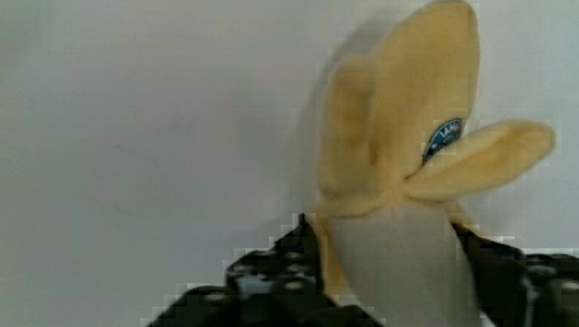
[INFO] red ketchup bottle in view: nope
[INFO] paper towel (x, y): paper towel not visible
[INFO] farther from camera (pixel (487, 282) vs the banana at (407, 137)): the banana at (407, 137)
